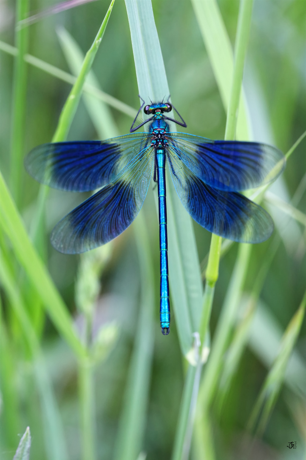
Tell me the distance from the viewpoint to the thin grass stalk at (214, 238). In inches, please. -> 3.2
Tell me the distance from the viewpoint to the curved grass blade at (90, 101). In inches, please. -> 4.7
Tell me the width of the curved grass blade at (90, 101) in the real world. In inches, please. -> 0.2
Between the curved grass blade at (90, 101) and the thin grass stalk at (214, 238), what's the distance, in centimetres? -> 6.1
